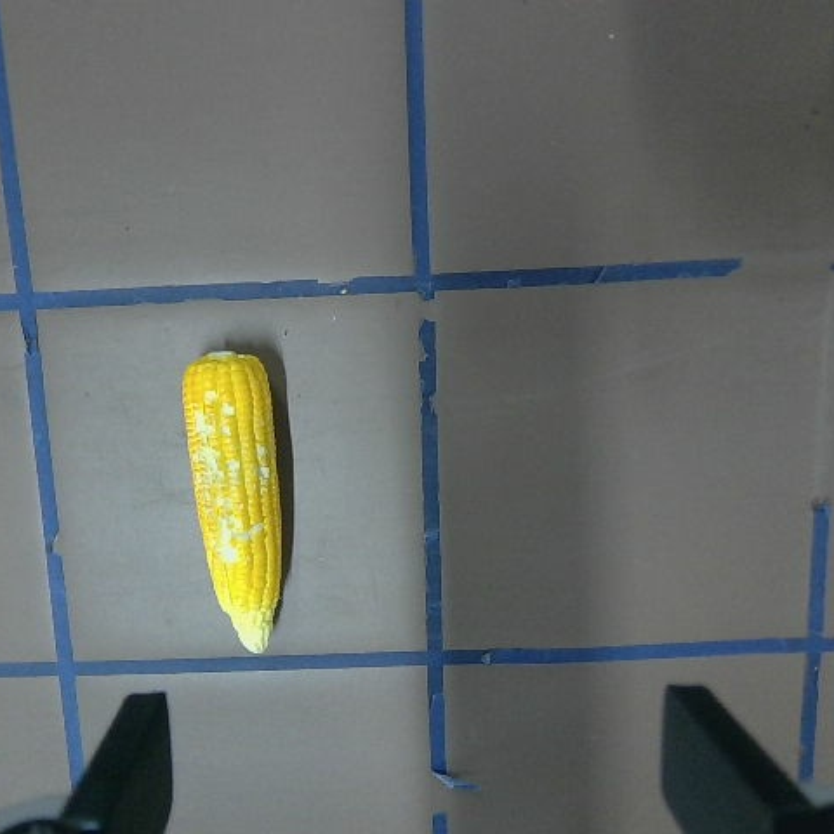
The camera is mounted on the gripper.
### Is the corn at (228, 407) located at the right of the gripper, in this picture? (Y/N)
N

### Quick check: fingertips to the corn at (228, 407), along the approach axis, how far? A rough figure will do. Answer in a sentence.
The remaining forward travel before the fingers are even with the corn at (228, 407) is 29 cm.

